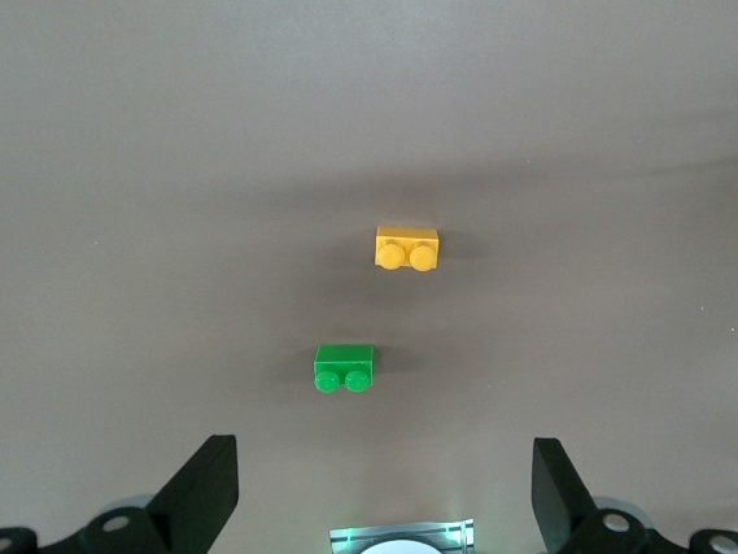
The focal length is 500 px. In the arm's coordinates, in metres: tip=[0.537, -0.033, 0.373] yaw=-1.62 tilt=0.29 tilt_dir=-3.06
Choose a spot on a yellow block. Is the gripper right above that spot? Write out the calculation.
Yellow block: at (402, 247)
Where the gripper would land: (393, 185)
Gap right in the image ≈ 0.008 m
Gap up in the image ≈ -0.052 m
Image right, in the arm's axes = (cos(yaw), sin(yaw)) = (cos(-1.62), sin(-1.62)) = (-0.049, -0.999)
Image up, in the arm's axes = (-sin(yaw), cos(yaw)) = (0.999, -0.049)
Move = gap right * image right + gap up * image up = 0.008 * (-0.049, -0.999) + (-0.052) * (0.999, -0.049) = (-0.052, -0.005) m
New position = tip + move = (0.537, -0.033) + (-0.052, -0.005) = (0.485, -0.038) m
Length of the move = sqrt((-0.052)^2 + (-0.005)^2) = 0.052 m
Lined up (within 0.02 m)? 0.052 >= 0.02, so no
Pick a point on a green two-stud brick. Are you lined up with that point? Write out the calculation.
Green two-stud brick: at (341, 365)
Where the gripper would land: (393, 185)
Gap right in the image ≈ -0.063 m
Gap up in the image ≈ -0.185 m
Image right, in the arm's axes = (cos(yaw), sin(yaw)) = (cos(-1.62), sin(-1.62)) = (-0.049, -0.999)
Image up, in the arm's axes = (-sin(yaw), cos(yaw)) = (0.999, -0.049)
Move = gap right * image right + gap up * image up = -0.063 * (-0.049, -0.999) + (-0.185) * (0.999, -0.049) = (-0.182, 0.072) m
New position = tip + move = (0.537, -0.033) + (-0.182, 0.072) = (0.355, 0.039) m
Length of the move = sqrt((-0.182)^2 + 0.072^2) = 0.196 m
Lined up (within 0.02 m)? 0.196 >= 0.02, so no
